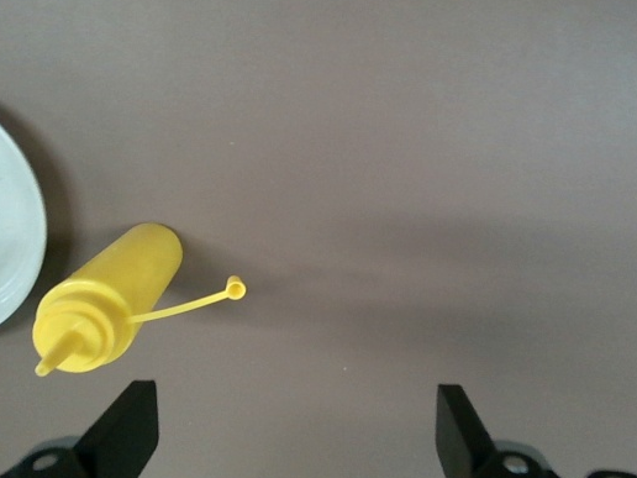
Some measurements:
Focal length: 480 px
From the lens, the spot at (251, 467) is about seventeen inches away.
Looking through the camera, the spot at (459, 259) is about fifteen inches away.
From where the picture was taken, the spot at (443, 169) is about fourteen inches away.
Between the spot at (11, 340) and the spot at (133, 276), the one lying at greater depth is the spot at (11, 340).
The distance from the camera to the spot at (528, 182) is fifteen inches.
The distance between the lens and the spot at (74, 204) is fourteen inches.
